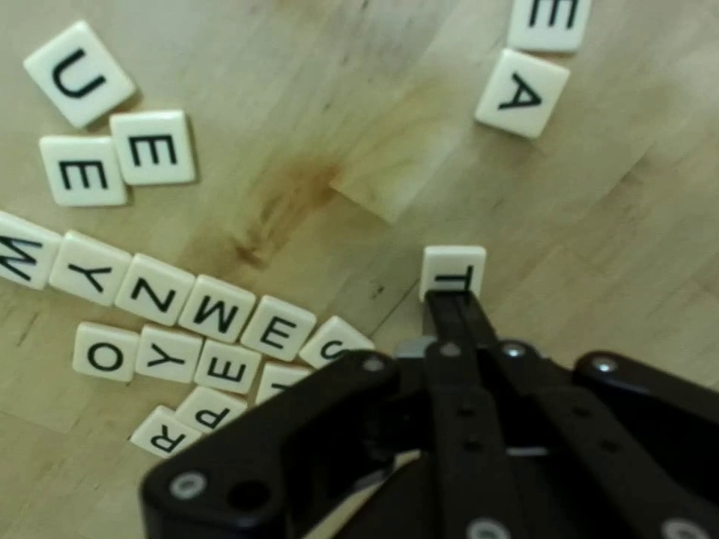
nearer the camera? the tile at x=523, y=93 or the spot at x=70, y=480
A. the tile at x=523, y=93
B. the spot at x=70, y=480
A
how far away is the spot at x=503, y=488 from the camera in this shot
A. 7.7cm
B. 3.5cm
A
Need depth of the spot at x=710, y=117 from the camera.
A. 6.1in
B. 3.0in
A
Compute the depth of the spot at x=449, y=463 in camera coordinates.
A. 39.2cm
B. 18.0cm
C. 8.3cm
C
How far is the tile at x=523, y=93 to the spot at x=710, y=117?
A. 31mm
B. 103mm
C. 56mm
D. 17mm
C
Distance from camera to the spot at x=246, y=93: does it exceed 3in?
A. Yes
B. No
A
